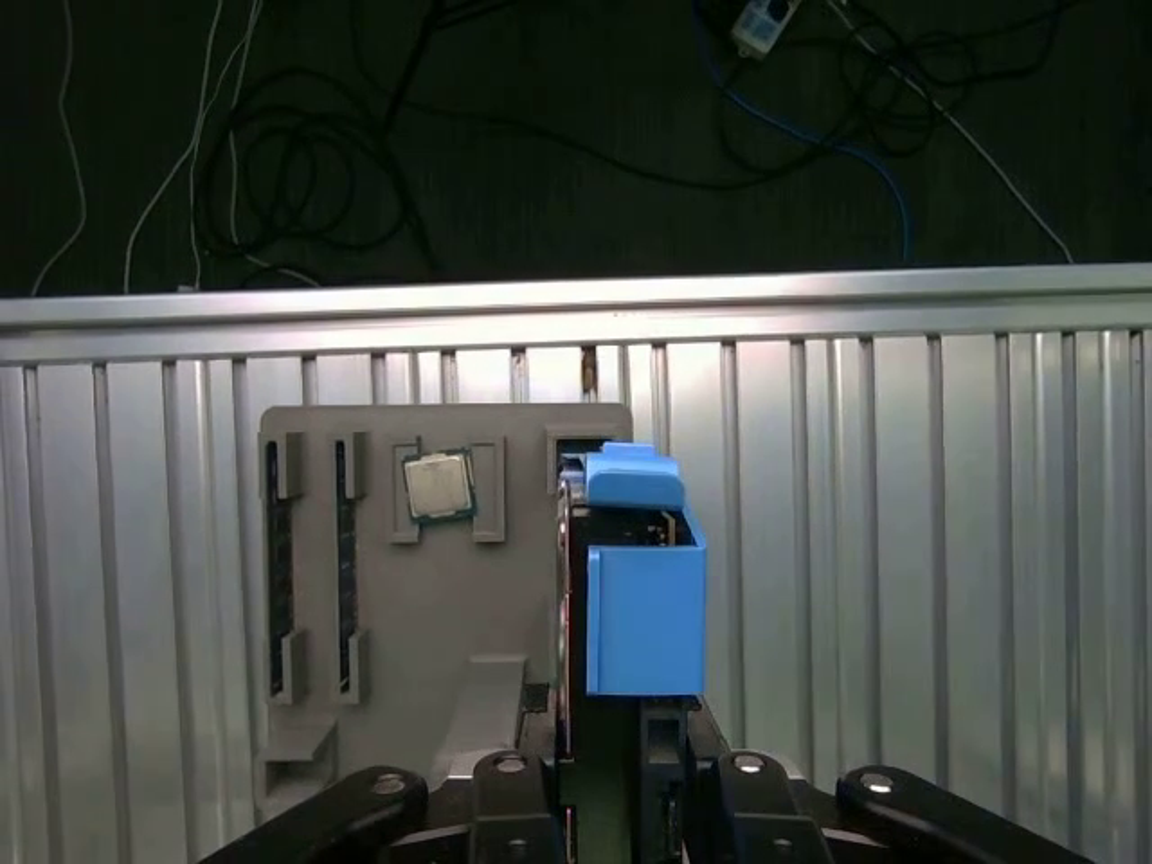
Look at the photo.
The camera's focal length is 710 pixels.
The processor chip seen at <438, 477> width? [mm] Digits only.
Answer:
35
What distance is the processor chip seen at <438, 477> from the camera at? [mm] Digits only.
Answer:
386
